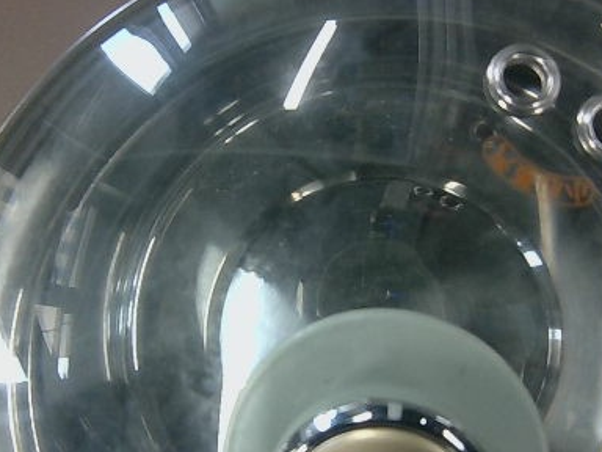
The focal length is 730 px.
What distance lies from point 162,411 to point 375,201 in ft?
0.35

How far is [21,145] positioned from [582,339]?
0.20m

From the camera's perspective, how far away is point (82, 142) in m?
0.19

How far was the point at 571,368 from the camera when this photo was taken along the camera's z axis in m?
0.26

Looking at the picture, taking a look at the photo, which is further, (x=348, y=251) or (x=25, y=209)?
(x=348, y=251)

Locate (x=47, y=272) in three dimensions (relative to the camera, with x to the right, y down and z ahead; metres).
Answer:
(-0.069, 0.013, 0.200)

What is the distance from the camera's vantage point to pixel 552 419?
0.844ft

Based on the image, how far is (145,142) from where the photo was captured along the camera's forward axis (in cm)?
20.5

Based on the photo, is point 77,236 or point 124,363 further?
point 124,363

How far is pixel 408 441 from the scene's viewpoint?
0.436ft

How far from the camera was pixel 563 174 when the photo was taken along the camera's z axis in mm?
241

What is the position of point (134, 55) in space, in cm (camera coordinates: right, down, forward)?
(-4.2, -4.3, 18.9)

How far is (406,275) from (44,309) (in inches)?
5.21

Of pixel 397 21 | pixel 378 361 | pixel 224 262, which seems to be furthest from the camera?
pixel 224 262

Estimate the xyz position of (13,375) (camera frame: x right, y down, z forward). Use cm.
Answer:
(-7.9, 4.1, 20.1)

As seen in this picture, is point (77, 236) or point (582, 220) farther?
point (582, 220)

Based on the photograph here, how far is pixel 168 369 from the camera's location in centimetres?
26.0

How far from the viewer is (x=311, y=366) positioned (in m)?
0.16

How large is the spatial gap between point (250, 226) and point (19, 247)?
0.305ft

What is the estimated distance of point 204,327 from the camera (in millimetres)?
270

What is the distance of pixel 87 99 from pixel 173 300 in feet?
0.30

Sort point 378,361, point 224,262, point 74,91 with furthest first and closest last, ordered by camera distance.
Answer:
point 224,262 > point 74,91 > point 378,361

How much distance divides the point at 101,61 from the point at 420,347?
104 mm
